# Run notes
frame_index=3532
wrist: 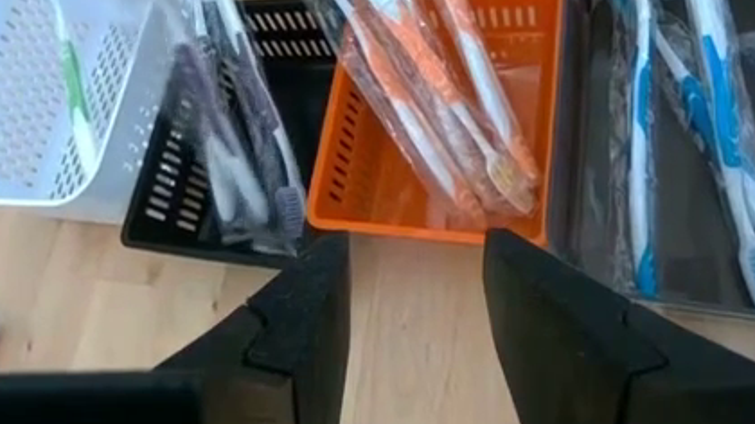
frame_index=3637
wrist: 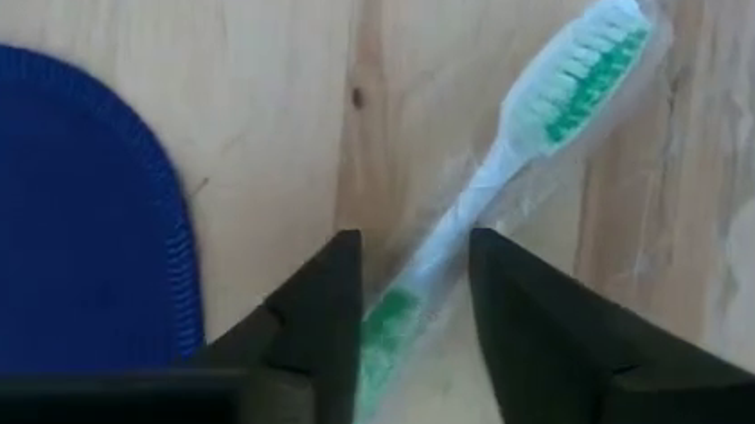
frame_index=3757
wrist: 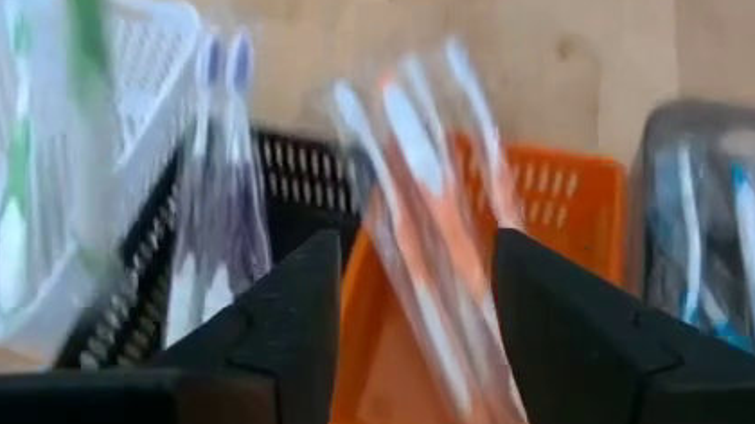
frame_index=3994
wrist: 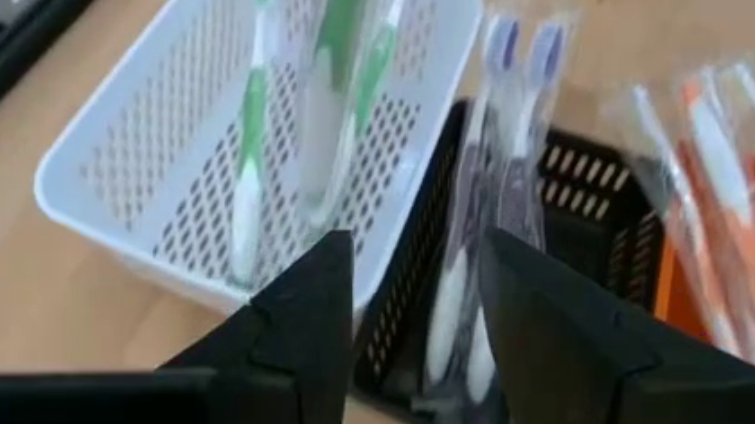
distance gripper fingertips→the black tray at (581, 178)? Estimated at 21.1 cm.
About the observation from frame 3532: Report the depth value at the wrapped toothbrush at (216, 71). It's roughly 33.6 cm from the lens.
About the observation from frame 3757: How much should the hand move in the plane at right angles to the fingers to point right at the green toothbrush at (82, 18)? The move is 8.9 cm left and 3.4 cm up.
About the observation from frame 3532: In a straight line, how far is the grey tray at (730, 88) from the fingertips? 21.6 cm, roughly.
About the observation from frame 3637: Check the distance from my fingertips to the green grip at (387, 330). About 1.6 cm straight-line.
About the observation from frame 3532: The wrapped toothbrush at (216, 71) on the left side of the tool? Yes.
